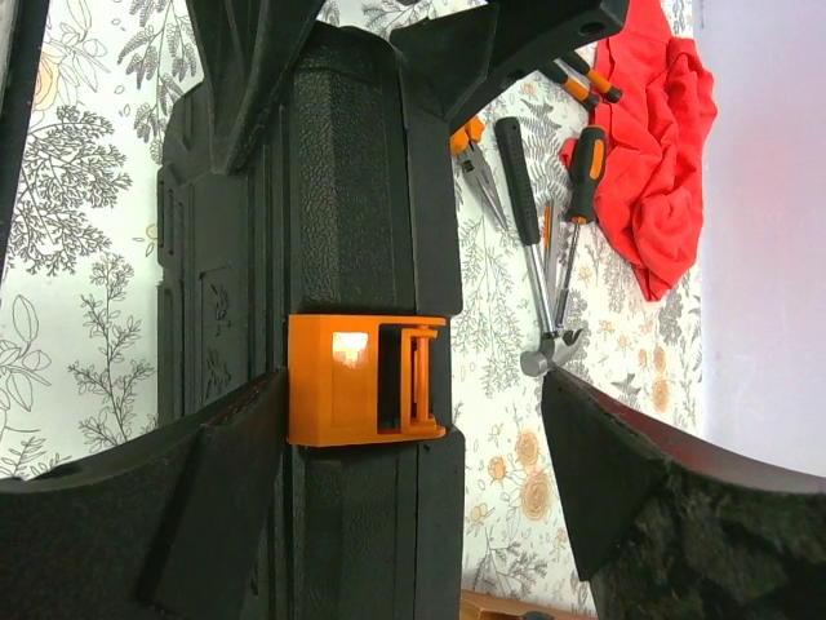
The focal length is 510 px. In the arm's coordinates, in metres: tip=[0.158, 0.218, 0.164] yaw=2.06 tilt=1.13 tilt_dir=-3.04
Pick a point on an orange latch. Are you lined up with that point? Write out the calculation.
Orange latch: pixel (359, 368)
Going straight down, the gripper lands at: (401, 378)
Error right in the image ≈ -0.014 m
Error up in the image ≈ 0.003 m
Image right, in the arm's axes = (cos(yaw), sin(yaw)) = (cos(2.06), sin(2.06)) = (-0.470, 0.883)
Image up, in the arm's axes = (-sin(yaw), cos(yaw)) = (-0.883, -0.470)
Move = error right * image right + error up * image up = -0.014 * (-0.470, 0.883) + 0.003 * (-0.883, -0.470) = (0.004, -0.014) m
Goal = tip + move = (0.158, 0.218) + (0.004, -0.014) = (0.162, 0.204) m
Length of the move = sqrt(0.004^2 + (-0.014)^2) = 0.015 m
Lined up (within 0.02 m)? 0.015 < 0.02, so yes
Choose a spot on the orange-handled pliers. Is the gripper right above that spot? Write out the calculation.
Orange-handled pliers: pixel (478, 181)
Going straight down, the gripper lands at: (401, 378)
Error right in the image ≈ 0.173 m
Error up in the image ≈ 0.149 m
Image right, in the arm's axes = (cos(yaw), sin(yaw)) = (cos(2.06), sin(2.06)) = (-0.470, 0.883)
Image up, in the arm's axes = (-sin(yaw), cos(yaw)) = (-0.883, -0.470)
Move = error right * image right + error up * image up = 0.173 * (-0.470, 0.883) + 0.149 * (-0.883, -0.470) = (-0.213, 0.083) m
Goal = tip + move = (0.158, 0.218) + (-0.213, 0.083) = (-0.055, 0.301) m
Length of the move = sqrt((-0.213)^2 + 0.083^2) = 0.229 m
Lined up (within 0.02 m)? 0.229 >= 0.02, so no
